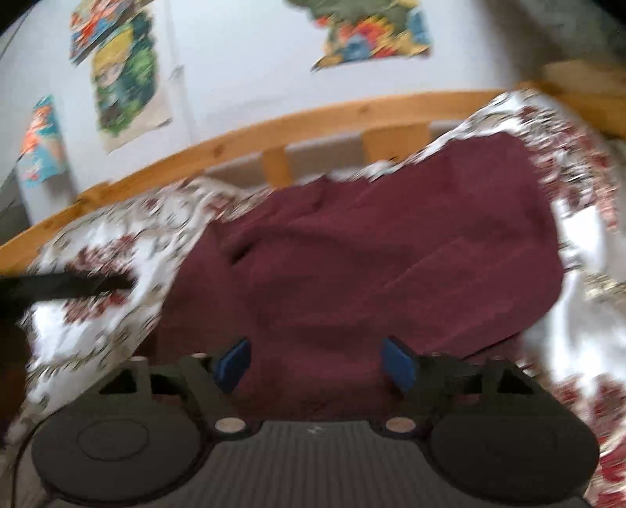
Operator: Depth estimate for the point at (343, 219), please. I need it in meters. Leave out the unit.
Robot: 0.306
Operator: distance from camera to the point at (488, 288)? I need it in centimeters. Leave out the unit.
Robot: 18.4
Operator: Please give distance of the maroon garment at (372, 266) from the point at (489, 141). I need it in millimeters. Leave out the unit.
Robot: 214
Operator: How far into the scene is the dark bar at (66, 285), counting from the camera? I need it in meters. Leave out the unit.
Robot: 0.141
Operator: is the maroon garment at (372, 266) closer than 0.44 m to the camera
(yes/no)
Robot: yes
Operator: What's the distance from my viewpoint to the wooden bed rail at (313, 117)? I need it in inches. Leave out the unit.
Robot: 17.6
